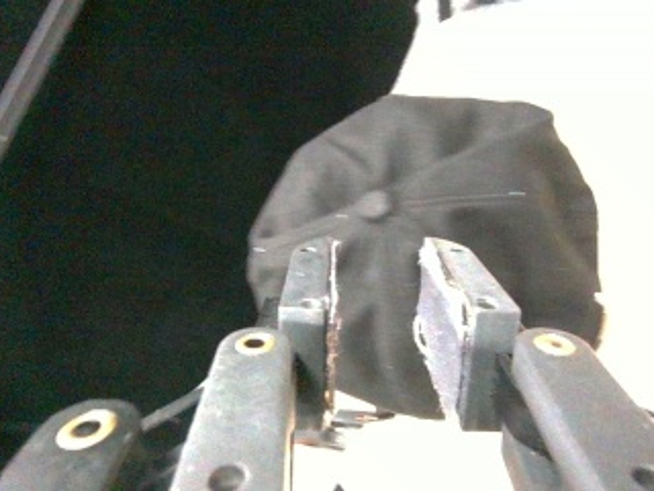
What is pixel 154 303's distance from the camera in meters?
1.29

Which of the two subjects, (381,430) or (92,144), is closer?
(381,430)

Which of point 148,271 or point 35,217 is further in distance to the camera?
point 148,271

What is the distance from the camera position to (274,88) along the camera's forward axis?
1.24 m

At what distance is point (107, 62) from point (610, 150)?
3.447 ft

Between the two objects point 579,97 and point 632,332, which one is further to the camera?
point 579,97

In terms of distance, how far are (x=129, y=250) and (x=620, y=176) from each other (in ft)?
3.75

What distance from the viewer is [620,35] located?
1.445 ft

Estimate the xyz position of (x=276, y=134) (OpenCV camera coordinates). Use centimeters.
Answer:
(-14.3, -32.1, 128.5)

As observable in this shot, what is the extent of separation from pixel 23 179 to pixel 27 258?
0.20 metres

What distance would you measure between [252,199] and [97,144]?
42.5 cm

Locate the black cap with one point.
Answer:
(438, 205)

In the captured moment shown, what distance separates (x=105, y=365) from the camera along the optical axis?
1.29 meters

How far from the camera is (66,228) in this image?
1118 mm

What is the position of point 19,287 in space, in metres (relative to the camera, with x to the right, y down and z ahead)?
(-0.767, 0.105, 1.117)

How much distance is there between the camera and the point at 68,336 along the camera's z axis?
3.985 ft

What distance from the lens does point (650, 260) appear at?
35.1 centimetres

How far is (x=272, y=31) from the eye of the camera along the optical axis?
3.879 feet
